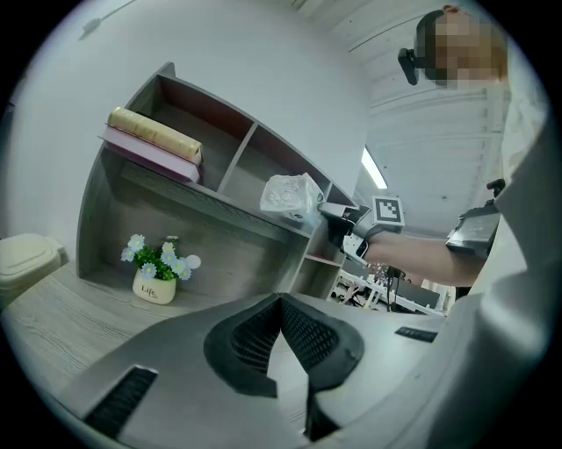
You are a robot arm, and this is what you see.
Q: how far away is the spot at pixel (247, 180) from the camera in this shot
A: 433 millimetres
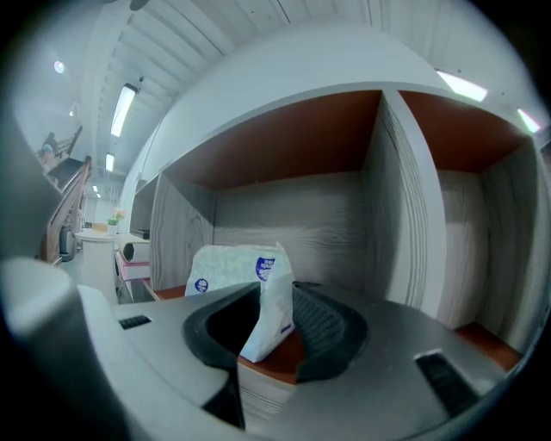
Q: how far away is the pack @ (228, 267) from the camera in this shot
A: 130 millimetres
